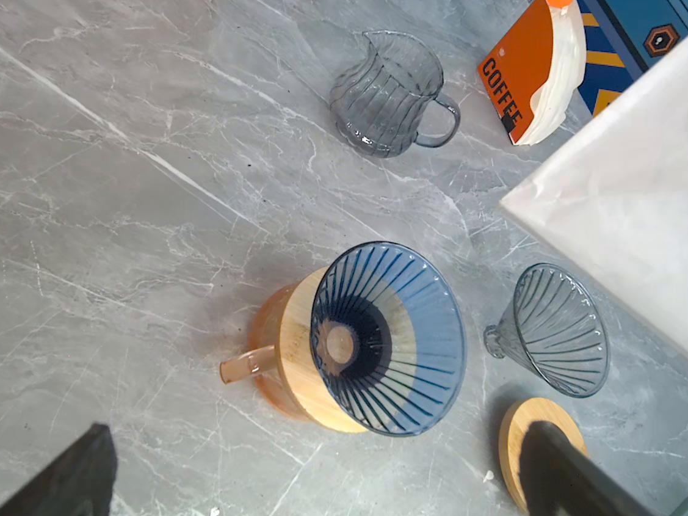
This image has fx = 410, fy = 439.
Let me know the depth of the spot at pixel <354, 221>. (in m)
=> roughly 0.426 m
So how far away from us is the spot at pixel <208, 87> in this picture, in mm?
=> roughly 397 mm
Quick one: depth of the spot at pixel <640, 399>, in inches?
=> roughly 20.8 in
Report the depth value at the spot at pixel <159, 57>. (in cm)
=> roughly 38.3 cm
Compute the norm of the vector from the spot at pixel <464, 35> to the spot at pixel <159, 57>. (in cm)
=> roughly 45.6 cm
